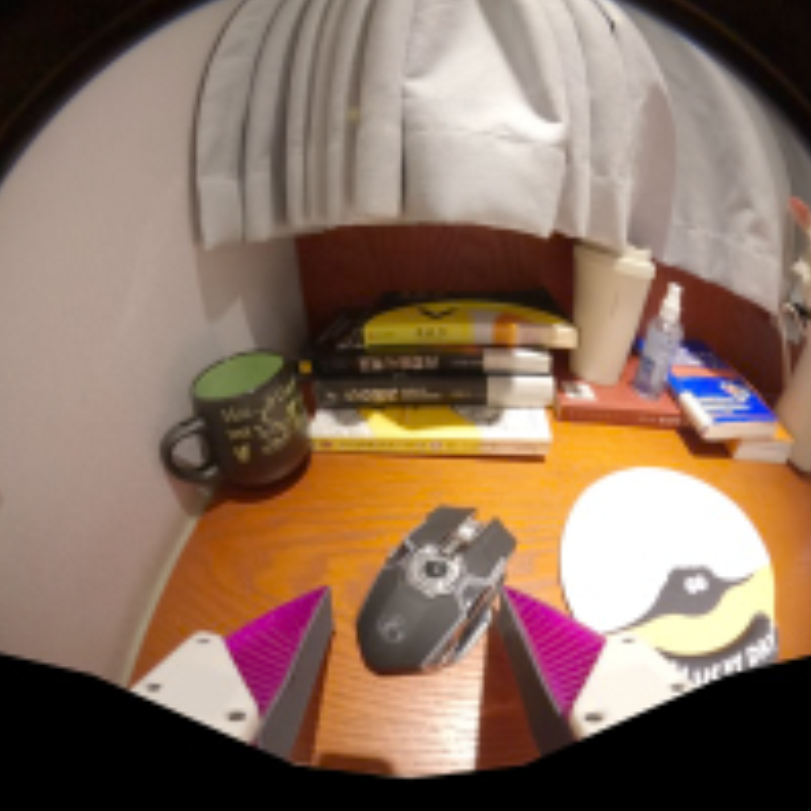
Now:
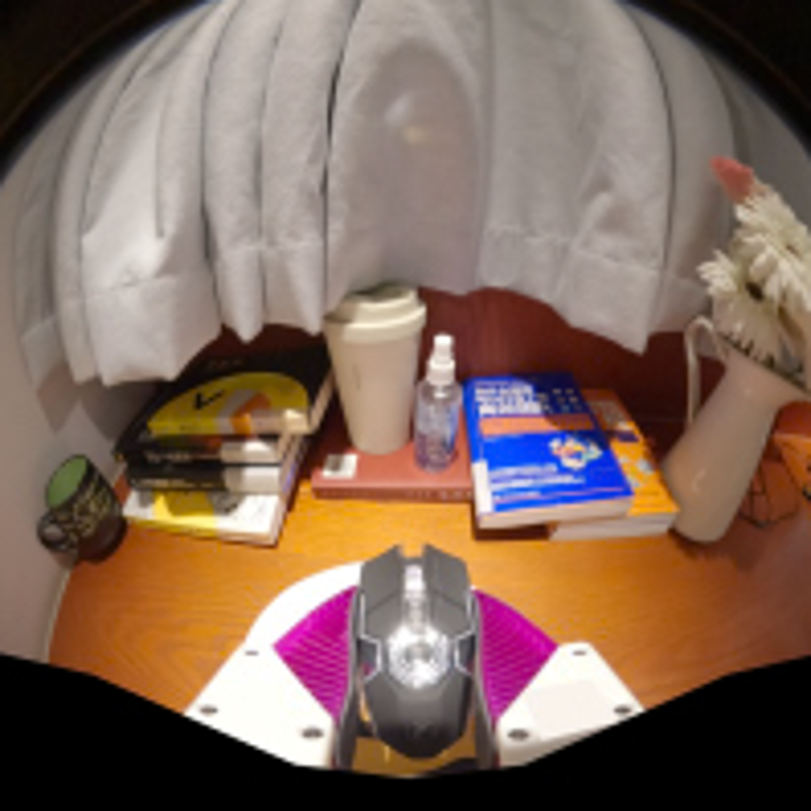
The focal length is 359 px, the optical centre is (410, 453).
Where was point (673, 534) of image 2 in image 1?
[789, 464]
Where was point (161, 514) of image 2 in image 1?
[386, 428]
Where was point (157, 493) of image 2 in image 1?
[367, 410]
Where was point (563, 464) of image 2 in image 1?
[735, 397]
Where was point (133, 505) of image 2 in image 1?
[327, 425]
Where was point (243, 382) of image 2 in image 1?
[473, 305]
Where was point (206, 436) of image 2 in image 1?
[454, 344]
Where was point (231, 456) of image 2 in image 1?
[496, 363]
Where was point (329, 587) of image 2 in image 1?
[616, 491]
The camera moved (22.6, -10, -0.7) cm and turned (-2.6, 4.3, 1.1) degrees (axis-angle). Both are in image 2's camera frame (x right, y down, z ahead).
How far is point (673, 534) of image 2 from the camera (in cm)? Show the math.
Match in image 1: (789, 464)
Lens distortion: too large to triangulate
Depth by eye ≈ 31.6 cm
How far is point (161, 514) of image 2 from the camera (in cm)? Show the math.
Match in image 1: (386, 428)
Lens distortion: too large to triangulate
Depth by eye ≈ 31.8 cm
